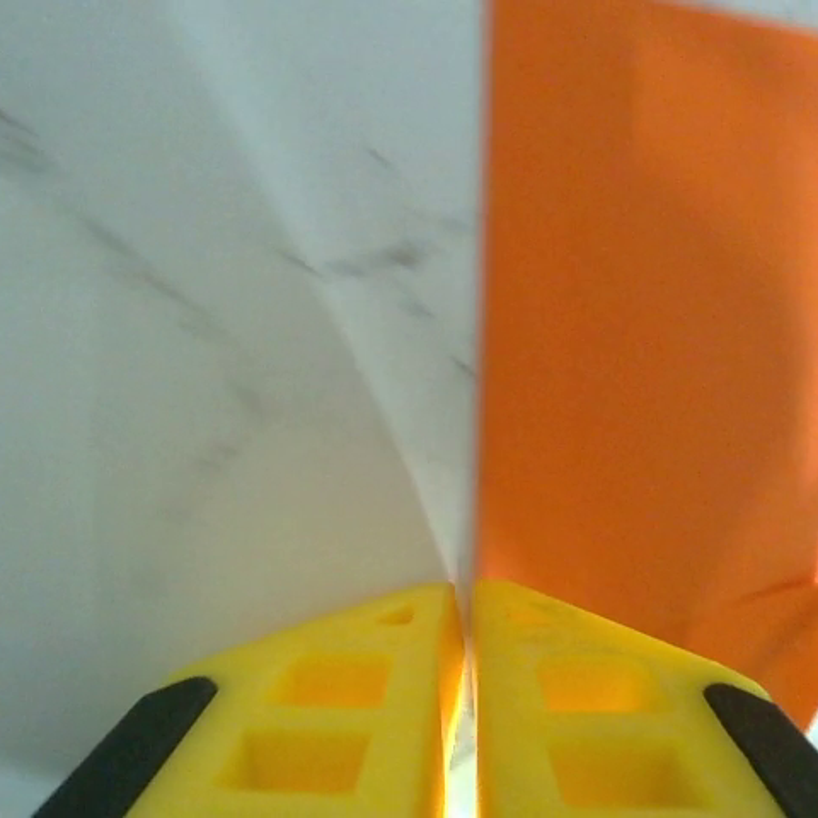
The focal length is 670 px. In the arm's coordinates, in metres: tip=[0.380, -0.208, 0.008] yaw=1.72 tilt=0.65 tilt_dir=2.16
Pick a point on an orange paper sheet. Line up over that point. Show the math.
Orange paper sheet: at (699, 169)
Spot straight below the gripper: (459, 614)
Gap right in the image: about 0.041 m
Gap up in the image: about 0.062 m
Image right, in the arm's axes = (cos(yaw), sin(yaw)) = (cos(1.72), sin(1.72)) = (-0.149, 0.989)
Image up, in the arm's axes = (-sin(yaw), cos(yaw)) = (-0.989, -0.149)
Move = gap right * image right + gap up * image up = 0.041 * (-0.149, 0.989) + 0.062 * (-0.989, -0.149) = (-0.067, 0.031) m
New position = tip + move = (0.380, -0.208) + (-0.067, 0.031) = (0.313, -0.177) m
Length of the move = sqrt((-0.067)^2 + 0.031^2) = 0.074 m
Lined up already (within 0.02 m)? 0.074 >= 0.02, so no
